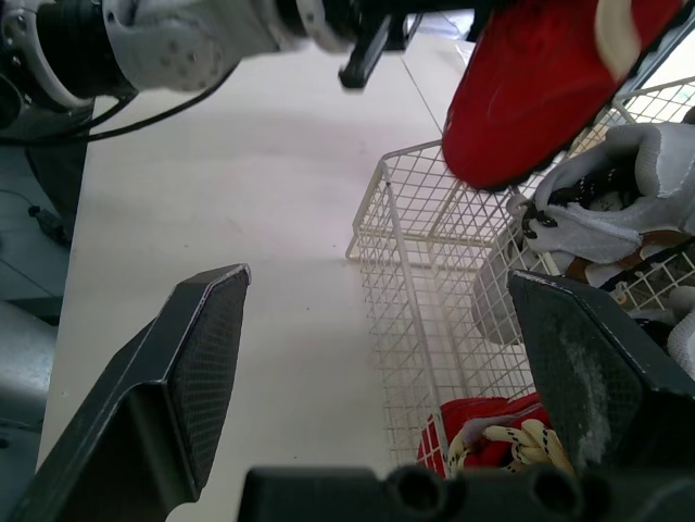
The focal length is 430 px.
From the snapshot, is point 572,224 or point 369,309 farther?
point 369,309

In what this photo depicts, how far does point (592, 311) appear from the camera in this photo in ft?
0.23

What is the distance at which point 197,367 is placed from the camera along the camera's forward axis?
0.07 meters

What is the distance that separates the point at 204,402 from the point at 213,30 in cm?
22.7

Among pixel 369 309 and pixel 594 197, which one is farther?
pixel 369 309

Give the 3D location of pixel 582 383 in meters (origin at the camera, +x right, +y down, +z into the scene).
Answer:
(0.040, 0.021, 0.071)

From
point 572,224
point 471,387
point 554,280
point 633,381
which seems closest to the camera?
point 633,381

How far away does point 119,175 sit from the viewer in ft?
1.15

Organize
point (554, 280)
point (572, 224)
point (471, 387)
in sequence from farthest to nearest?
point (471, 387) → point (572, 224) → point (554, 280)

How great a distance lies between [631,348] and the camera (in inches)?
2.52

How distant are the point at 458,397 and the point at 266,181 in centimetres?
24.9

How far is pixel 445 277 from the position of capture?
0.37 metres

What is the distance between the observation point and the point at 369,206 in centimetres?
31.9

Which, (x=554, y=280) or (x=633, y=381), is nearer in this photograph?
(x=633, y=381)

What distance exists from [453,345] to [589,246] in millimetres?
145

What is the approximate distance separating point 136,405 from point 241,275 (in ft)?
0.14

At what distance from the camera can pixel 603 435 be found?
67mm

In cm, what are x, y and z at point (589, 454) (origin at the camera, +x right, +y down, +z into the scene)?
(4.0, 3.2, 7.0)

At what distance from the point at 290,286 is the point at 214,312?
254 mm

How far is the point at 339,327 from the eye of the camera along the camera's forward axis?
1.043 feet

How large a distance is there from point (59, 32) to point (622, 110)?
0.33 metres

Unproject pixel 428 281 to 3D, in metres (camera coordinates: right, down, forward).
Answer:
(0.069, 0.017, 0.365)

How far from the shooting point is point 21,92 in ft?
0.80
